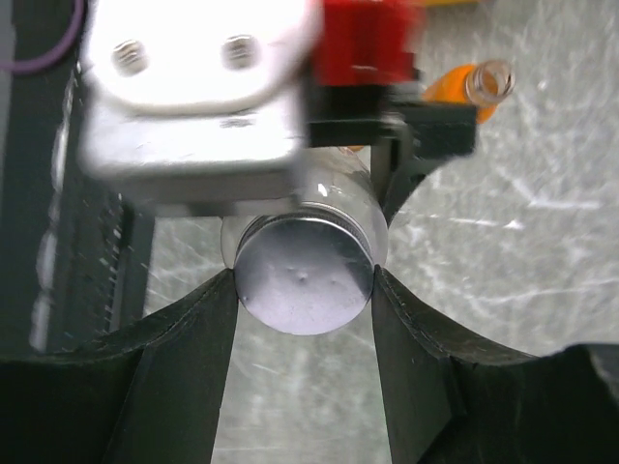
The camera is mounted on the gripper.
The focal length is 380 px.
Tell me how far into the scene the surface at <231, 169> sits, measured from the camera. approximately 7 cm
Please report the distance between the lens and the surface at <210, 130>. approximately 7 cm
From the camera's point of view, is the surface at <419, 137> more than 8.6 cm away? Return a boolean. true
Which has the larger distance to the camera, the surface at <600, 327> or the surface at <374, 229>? the surface at <600, 327>
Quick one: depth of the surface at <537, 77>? approximately 47 cm
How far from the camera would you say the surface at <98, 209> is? approximately 40 cm
